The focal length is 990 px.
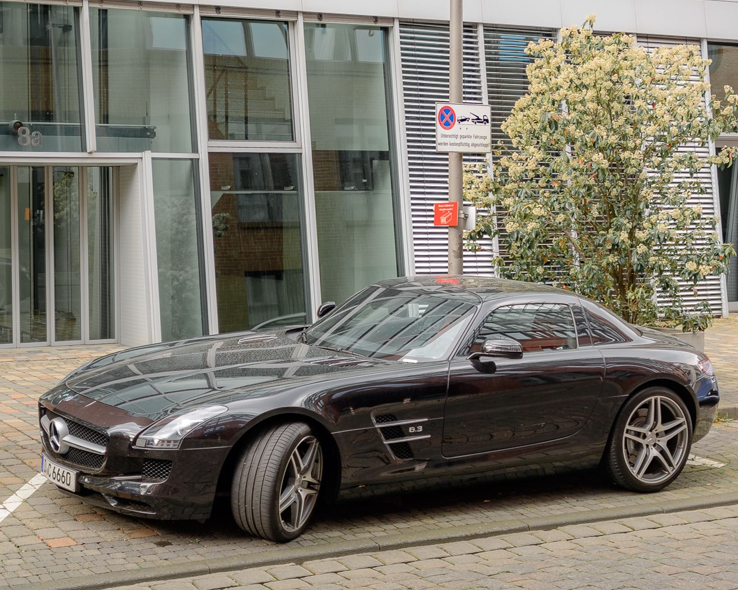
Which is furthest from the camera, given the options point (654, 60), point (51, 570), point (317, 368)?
point (654, 60)

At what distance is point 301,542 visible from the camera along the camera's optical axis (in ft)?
17.9

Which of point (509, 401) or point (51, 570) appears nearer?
point (51, 570)

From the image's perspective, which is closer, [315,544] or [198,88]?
[315,544]

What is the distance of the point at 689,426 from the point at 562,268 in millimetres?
3936

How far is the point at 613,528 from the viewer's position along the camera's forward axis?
6.01 metres

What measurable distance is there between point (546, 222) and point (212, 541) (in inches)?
241

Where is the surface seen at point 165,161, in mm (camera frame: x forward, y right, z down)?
(13175, -2717, -1778)

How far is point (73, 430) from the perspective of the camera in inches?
220

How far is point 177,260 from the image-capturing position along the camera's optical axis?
1317 centimetres

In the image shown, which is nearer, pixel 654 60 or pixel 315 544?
pixel 315 544

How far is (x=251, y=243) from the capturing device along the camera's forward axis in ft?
44.6

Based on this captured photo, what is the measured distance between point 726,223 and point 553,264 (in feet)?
30.8

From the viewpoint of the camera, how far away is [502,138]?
15.4 metres

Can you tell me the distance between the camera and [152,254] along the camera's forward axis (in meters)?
12.9

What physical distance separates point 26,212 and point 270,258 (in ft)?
11.0

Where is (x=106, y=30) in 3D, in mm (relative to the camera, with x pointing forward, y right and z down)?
(12965, -3449, -3474)

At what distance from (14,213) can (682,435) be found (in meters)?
9.60

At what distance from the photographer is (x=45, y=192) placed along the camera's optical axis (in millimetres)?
13452

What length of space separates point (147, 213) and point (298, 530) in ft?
26.7

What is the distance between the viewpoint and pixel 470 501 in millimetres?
6529

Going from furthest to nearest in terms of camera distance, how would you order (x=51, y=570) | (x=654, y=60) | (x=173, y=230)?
(x=173, y=230) → (x=654, y=60) → (x=51, y=570)

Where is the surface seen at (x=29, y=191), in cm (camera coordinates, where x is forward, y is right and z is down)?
(1337, -459, -140)
